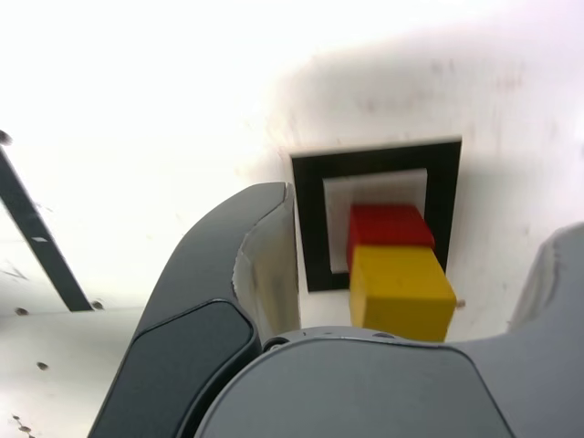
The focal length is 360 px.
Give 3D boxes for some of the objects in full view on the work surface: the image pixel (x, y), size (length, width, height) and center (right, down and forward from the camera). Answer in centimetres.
red block: [380, 224]; [4.8, 1.9, 3.8]; [5.2, 0.4, 20.9] cm

